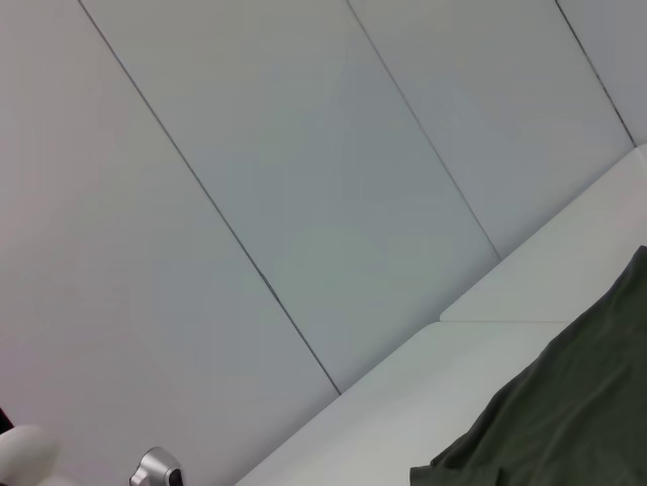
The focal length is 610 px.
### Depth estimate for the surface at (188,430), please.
90.4 centimeters, roughly.

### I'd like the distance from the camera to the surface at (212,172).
It's roughly 94.8 centimeters from the lens.

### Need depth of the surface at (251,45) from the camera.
Roughly 98.0 centimeters.

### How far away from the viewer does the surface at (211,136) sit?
Around 95.1 centimeters.

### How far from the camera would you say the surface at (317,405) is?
96.8 centimeters or so.

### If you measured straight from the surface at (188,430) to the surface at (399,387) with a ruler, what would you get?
Close to 31.8 centimeters.

